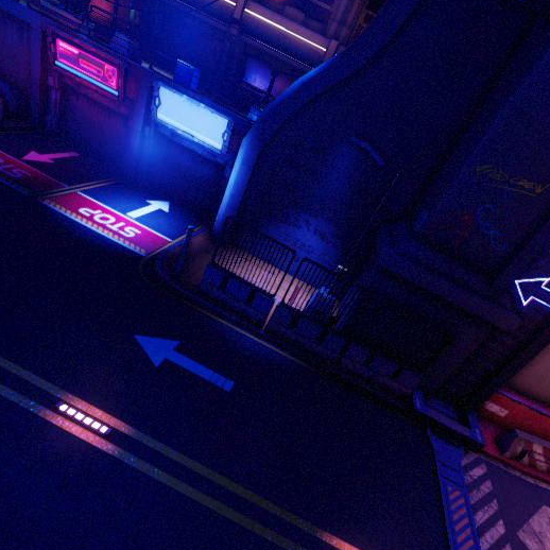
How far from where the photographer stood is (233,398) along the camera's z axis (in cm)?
857

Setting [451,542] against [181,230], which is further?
[181,230]

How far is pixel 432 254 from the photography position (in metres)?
9.96

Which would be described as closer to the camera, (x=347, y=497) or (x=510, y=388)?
(x=347, y=497)

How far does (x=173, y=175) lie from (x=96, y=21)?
468 inches

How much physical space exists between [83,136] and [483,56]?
58.2ft

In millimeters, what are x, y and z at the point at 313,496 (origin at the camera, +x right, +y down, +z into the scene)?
(856, 4874, 7214)

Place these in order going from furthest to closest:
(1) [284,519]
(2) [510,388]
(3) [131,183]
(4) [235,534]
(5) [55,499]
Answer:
1. (3) [131,183]
2. (2) [510,388]
3. (1) [284,519]
4. (4) [235,534]
5. (5) [55,499]

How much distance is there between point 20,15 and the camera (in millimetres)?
15555

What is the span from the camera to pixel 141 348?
8801 millimetres

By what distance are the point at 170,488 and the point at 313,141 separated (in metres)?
11.4

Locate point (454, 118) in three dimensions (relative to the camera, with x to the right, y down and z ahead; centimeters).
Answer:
(589, -508, 1115)

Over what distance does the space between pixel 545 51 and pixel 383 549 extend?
1128cm

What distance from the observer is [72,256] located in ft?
35.3

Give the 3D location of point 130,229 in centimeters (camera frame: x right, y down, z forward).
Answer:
(-554, -169, 1331)

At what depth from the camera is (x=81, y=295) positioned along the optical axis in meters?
9.54

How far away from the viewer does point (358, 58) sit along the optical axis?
11.0 m

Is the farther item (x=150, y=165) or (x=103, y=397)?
(x=150, y=165)

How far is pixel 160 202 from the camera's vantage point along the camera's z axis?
16.4 m

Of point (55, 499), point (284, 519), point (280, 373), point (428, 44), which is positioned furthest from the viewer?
point (428, 44)

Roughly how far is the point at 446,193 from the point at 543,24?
14.9 feet

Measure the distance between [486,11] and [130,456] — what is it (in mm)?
14692

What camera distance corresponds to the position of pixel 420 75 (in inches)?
433
